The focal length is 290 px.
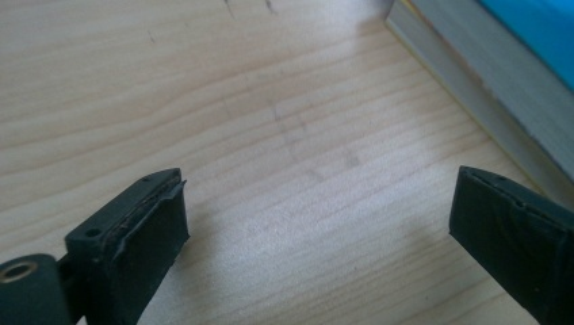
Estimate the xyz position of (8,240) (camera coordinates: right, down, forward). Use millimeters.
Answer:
(-98, 27, 103)

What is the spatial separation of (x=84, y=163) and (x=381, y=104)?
12.6 cm

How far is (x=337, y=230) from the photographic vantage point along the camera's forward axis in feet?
0.348

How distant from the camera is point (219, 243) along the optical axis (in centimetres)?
10.4

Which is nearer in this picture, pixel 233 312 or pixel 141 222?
pixel 141 222

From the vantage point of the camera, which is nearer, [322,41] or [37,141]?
[37,141]

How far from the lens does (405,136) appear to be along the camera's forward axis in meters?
0.124

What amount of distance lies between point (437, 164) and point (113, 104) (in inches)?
5.51

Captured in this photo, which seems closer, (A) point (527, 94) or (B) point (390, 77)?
(A) point (527, 94)

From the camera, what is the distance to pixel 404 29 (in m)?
0.144

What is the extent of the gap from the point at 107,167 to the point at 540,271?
0.137m

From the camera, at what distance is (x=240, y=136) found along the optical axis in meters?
0.122

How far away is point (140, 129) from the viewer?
0.402 feet

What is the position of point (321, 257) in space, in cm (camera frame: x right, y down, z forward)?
(1.2, 3.3, 10.2)

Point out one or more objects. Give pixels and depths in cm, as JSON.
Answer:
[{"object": "book", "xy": [474, 75], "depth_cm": 11.7}]

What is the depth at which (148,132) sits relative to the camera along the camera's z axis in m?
0.122

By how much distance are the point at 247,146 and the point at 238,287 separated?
5.3 cm

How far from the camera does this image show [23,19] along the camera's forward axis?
0.150 meters
